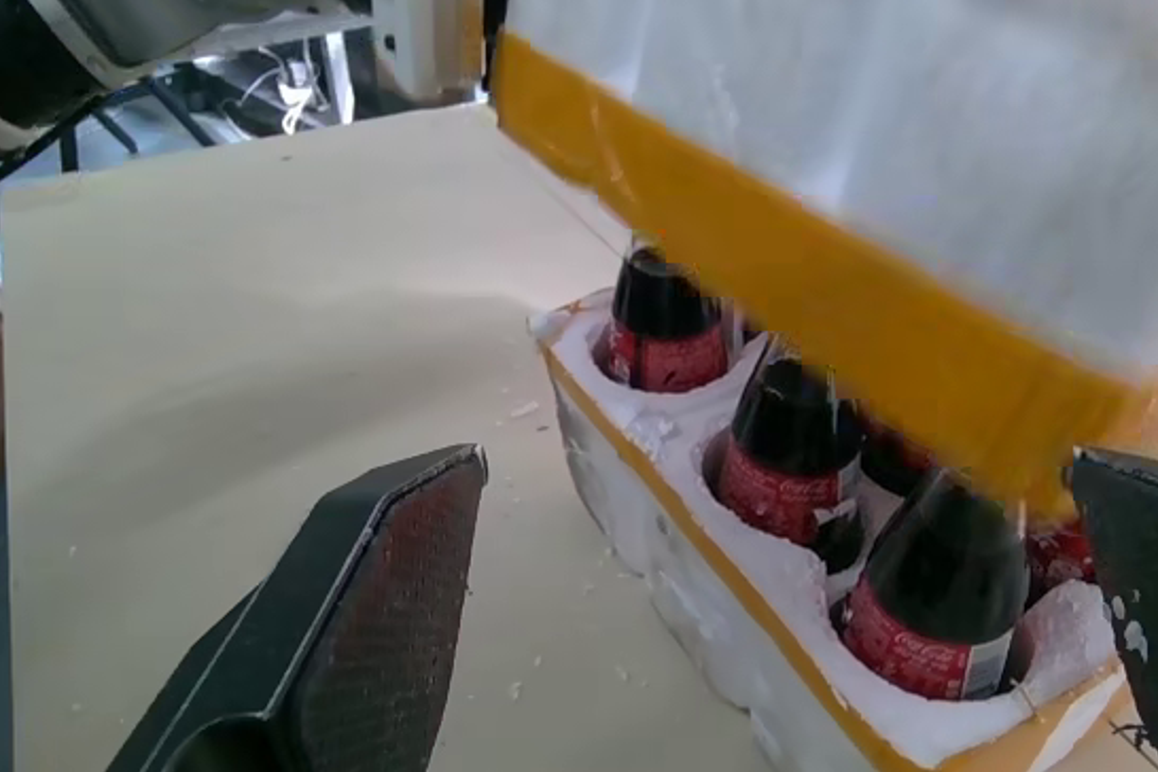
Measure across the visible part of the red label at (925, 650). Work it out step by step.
Physical span ≈ 4.6 cm
Edges: (849, 622), (1000, 677)
Span in the image = √((1000 - 849)² + (677 - 622)²) = 161 px
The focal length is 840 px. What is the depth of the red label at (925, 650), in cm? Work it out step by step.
Distance from the camera = focal length · physical span / span in the image = 840 · 4.6 / 161 = 24.0 cm
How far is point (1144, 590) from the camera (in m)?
0.084
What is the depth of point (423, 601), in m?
0.080
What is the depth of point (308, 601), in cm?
6.5
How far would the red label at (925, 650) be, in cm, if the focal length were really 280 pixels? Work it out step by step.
Distance from the camera = focal length · physical span / span in the image = 280 · 4.6 / 161 = 8.0 cm
